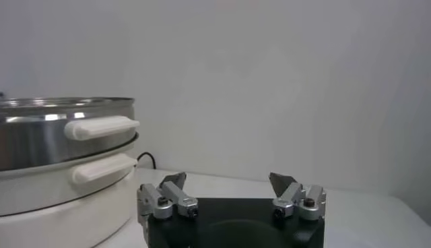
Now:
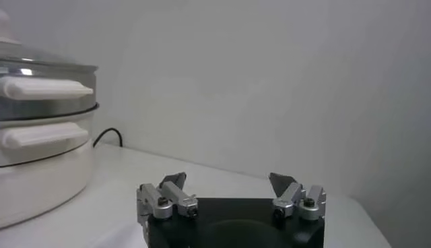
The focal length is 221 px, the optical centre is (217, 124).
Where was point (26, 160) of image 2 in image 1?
[89, 192]
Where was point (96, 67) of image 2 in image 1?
[133, 100]
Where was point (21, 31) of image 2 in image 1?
[55, 73]
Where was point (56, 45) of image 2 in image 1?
[86, 81]
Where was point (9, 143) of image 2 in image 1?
[78, 179]
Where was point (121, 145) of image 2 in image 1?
[154, 168]
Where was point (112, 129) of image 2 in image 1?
[146, 153]
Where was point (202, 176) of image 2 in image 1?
[238, 189]
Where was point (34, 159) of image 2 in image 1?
[95, 190]
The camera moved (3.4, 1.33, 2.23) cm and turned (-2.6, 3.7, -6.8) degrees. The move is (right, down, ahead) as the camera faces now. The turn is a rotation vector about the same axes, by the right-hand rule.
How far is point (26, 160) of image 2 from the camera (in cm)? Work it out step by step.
Same point in image 1: (89, 192)
Lens distortion: small
Corrected for the turn = (89, 192) rotated by (2.6, -3.7, 6.8) degrees = (64, 167)
Shift in x = 64 - 26 = 38 px
Pixels from centre = 64 - 217 = -153 px
Depth = (focal length * move right - pixels from centre * move ahead) / shift = (221 * 3.4 - (-153) * 2.23) / 38 = (751.4 - (-341.19)) / 38 = 1092.59 / 38 = 28.8 cm
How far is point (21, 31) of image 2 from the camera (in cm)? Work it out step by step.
Same point in image 1: (55, 73)
Lens distortion: small
Corrected for the turn = (55, 73) rotated by (2.6, -3.7, 6.8) degrees = (38, 38)
Shift in x = 38 - 21 = 17 px
Pixels from centre = 38 - 217 = -179 px
Depth = (focal length * move right - pixels from centre * move ahead) / shift = (221 * 3.4 - (-179) * 2.23) / 17 = (751.4 - (-399.17)) / 17 = 1150.57 / 17 = 67.7 cm
